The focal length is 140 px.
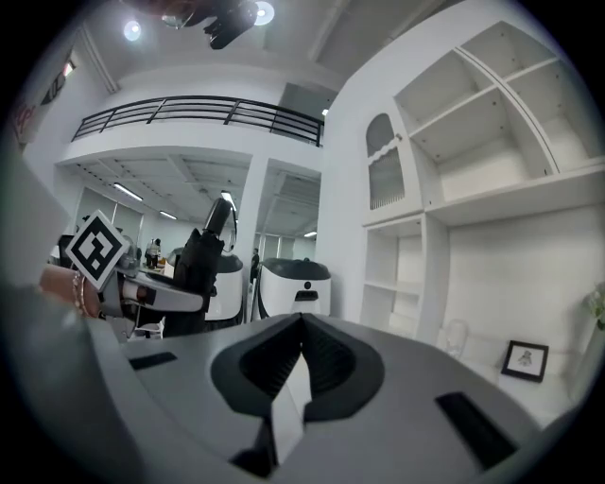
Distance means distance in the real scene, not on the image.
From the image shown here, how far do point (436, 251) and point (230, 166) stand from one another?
9.771ft

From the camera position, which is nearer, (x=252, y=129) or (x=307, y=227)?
(x=252, y=129)

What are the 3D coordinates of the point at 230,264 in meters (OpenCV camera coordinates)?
(-0.477, 0.142, 0.841)

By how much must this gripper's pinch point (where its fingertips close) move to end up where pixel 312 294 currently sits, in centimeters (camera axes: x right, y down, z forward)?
(5.8, 30.6, 83.1)

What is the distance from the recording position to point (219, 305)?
74.5cm

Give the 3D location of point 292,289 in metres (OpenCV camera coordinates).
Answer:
(-0.080, 0.307, 0.885)

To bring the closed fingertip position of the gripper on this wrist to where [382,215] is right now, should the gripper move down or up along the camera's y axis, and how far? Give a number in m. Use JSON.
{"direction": "up", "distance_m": 0.161}

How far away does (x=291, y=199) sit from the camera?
3412 mm

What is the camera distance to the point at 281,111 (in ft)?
6.640

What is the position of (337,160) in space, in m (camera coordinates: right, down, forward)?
(0.379, -0.970, 1.528)

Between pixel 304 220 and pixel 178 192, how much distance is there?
4177 mm

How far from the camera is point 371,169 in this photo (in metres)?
0.601

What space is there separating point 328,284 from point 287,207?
339.8 cm

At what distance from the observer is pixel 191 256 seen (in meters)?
0.171

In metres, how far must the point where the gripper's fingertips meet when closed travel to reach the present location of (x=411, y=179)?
0.545

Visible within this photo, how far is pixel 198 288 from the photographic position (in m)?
0.168

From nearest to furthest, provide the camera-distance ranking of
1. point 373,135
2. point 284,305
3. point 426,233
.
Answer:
point 426,233, point 373,135, point 284,305

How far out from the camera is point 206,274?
18.1 cm

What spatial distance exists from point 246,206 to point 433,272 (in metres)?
1.730

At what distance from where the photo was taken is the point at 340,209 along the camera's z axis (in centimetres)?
135.0

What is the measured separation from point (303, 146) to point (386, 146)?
1743mm

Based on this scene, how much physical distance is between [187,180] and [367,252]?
3.503 metres

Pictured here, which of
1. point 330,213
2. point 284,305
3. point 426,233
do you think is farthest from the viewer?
point 330,213

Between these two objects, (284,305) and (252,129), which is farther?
(252,129)

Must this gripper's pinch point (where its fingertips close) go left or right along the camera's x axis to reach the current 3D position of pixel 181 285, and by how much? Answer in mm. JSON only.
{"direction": "left", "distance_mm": 166}

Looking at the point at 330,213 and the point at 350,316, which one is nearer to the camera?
the point at 350,316

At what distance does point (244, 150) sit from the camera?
5.230 ft
